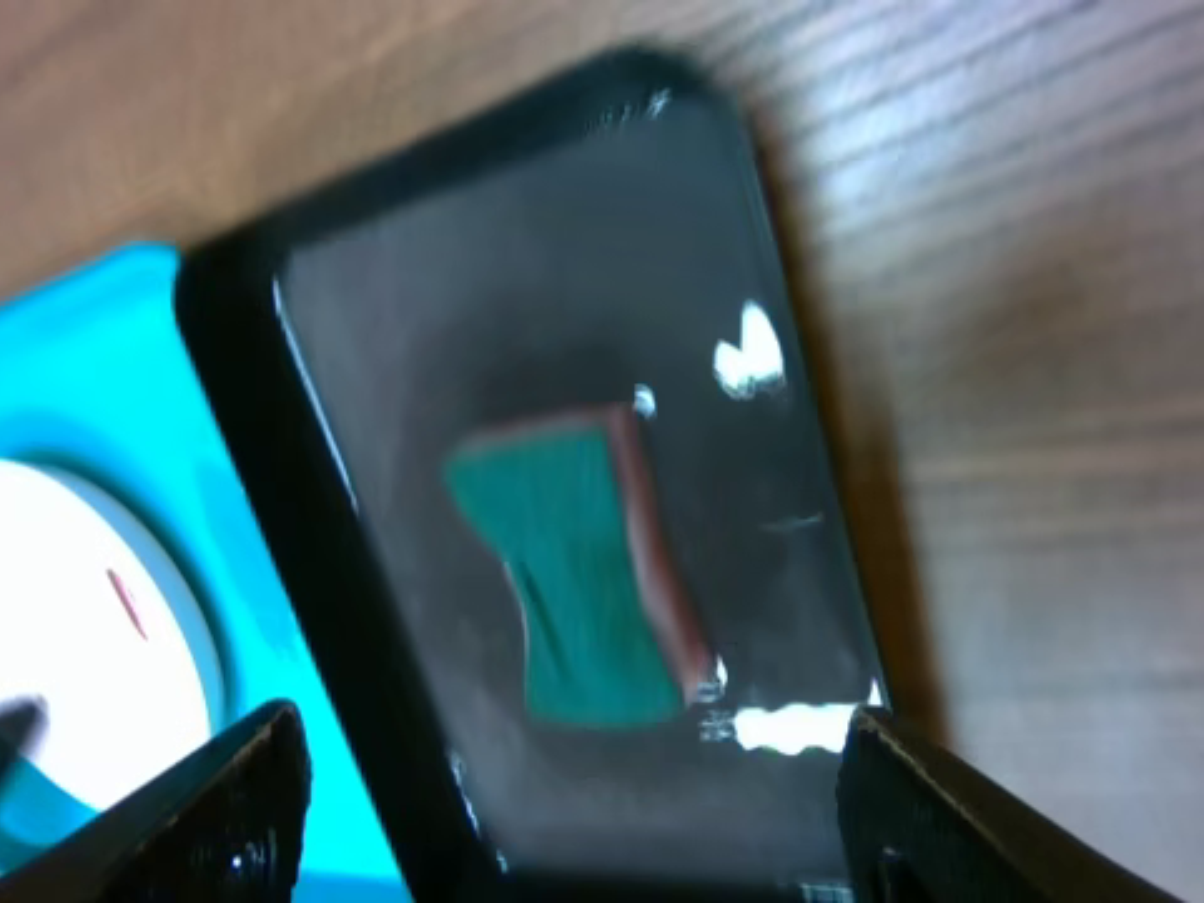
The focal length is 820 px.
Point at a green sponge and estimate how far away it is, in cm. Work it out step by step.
Pixel: (535, 487)
Edges: (520, 431), (605, 725)
Size in pixels = √((605 − 520)² + (725 − 431)²) = 306 px
Actual size ≈ 10.9 cm
Distance from the camera = focal length × actual size / size in pixels = 820 × 10.9 / 306 = 29.2 cm
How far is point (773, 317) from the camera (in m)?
0.22
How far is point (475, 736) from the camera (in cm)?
31.6
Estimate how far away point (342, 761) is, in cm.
34.8
